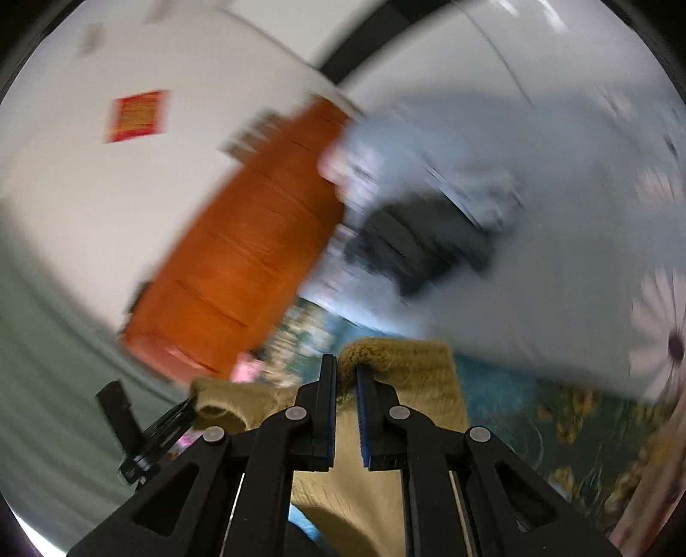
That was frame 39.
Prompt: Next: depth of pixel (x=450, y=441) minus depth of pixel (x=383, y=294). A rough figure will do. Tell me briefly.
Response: About -0.60 meters.

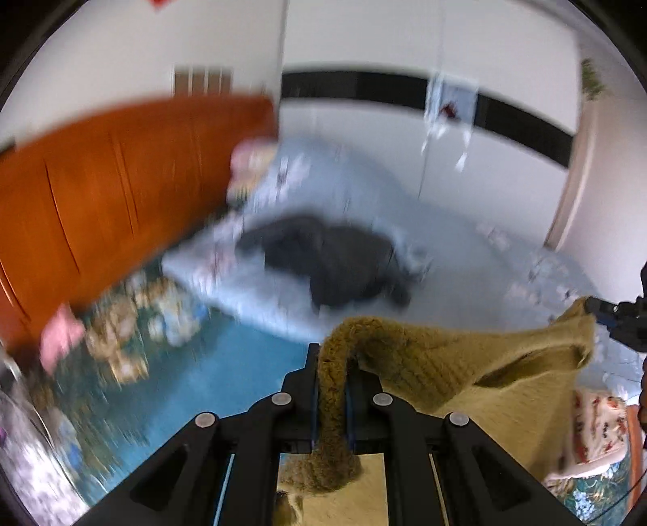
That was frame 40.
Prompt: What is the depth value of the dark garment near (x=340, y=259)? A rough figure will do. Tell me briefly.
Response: 0.63 meters.

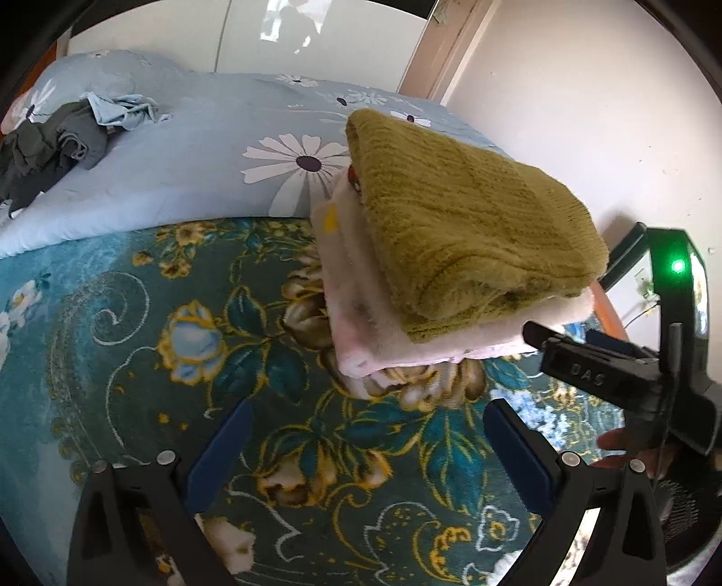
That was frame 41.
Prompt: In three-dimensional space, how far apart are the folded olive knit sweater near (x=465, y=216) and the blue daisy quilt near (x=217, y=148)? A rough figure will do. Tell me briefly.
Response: It's about 0.38 meters.

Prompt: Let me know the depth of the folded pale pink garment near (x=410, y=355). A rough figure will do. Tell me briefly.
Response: That's 0.21 meters.

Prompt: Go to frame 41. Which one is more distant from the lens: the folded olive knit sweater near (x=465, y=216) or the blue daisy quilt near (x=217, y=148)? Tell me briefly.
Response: The blue daisy quilt, by depth.

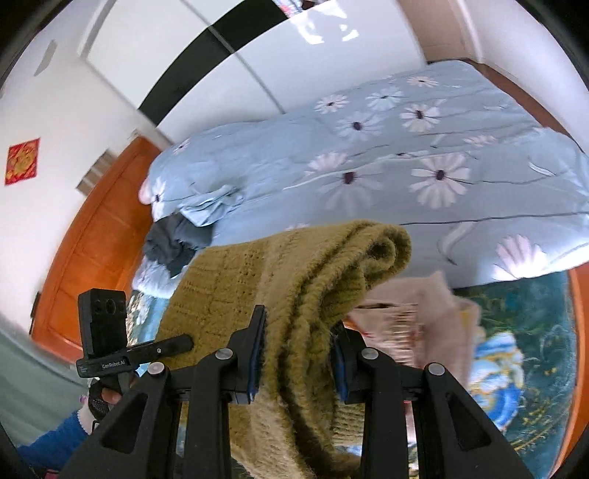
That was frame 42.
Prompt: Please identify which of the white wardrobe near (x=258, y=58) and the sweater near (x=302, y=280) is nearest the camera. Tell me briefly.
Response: The sweater, by the look of it.

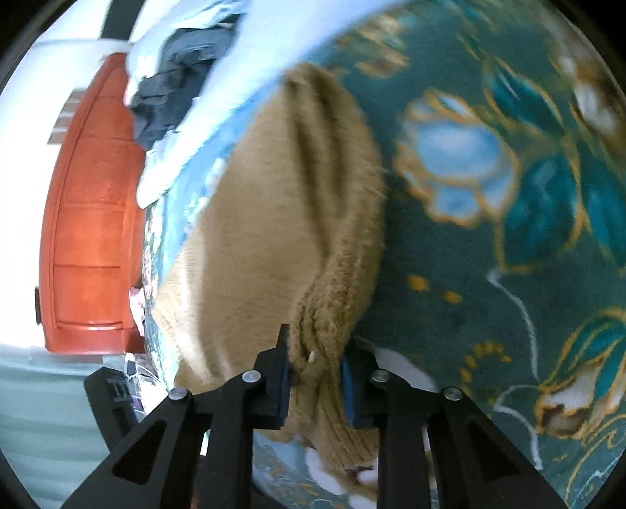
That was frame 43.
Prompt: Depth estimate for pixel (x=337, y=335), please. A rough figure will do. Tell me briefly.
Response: It's roughly 0.10 meters from the lens.

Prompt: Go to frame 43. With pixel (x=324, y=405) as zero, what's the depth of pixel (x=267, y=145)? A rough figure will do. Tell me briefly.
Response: By about 0.06 meters.

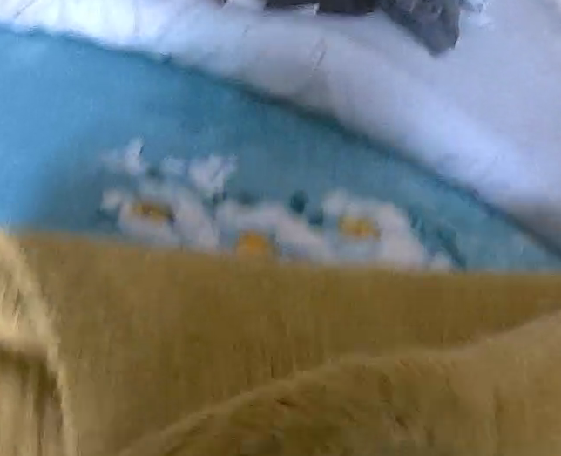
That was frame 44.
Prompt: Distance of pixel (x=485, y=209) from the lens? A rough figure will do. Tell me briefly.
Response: It's roughly 0.42 meters from the lens.

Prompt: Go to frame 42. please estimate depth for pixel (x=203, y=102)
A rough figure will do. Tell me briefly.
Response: Roughly 1.21 meters.

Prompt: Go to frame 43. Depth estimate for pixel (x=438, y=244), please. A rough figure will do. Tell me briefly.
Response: Approximately 0.11 meters.

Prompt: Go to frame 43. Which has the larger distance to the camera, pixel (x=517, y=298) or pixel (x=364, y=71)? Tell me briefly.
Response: Pixel (x=364, y=71) is the more distant one.

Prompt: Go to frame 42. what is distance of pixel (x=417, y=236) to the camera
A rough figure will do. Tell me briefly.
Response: Pixel (x=417, y=236) sits about 0.35 meters away.

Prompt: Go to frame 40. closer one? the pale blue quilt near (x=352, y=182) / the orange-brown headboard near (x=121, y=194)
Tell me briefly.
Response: That's the orange-brown headboard.

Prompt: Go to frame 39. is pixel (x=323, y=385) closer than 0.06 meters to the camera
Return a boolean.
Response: false

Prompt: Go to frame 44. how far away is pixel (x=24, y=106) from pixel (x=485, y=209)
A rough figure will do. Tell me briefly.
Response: roughly 0.35 meters

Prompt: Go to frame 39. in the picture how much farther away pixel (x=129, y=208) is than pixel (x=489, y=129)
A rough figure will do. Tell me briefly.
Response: Approximately 0.23 meters.

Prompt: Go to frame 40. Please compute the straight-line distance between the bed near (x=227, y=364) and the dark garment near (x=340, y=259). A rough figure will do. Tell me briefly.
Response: It comes to 0.37 meters.

